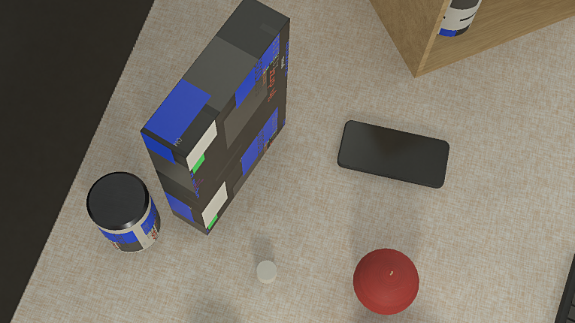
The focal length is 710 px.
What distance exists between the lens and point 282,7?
108.0cm

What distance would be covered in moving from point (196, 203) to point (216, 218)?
0.111 meters

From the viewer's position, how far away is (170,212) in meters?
0.949

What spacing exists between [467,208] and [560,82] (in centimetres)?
25.3

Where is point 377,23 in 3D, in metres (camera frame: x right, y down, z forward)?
(0.137, -0.209, 1.073)

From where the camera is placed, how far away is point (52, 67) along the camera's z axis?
4.437 feet

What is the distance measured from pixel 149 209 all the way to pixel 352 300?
0.931 ft

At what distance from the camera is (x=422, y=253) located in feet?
3.070

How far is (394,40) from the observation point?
1.052 metres

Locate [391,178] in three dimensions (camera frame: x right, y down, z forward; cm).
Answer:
(14.3, 2.3, 97.3)

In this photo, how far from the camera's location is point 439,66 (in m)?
1.039

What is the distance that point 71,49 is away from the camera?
1.410m

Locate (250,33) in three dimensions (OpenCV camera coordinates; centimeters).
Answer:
(-3.9, -13.6, 75.1)

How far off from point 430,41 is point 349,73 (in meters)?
0.139

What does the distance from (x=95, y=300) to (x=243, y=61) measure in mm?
382

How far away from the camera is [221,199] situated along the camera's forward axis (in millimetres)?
902

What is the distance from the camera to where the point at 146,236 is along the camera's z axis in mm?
891

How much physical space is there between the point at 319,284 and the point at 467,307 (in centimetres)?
19.3
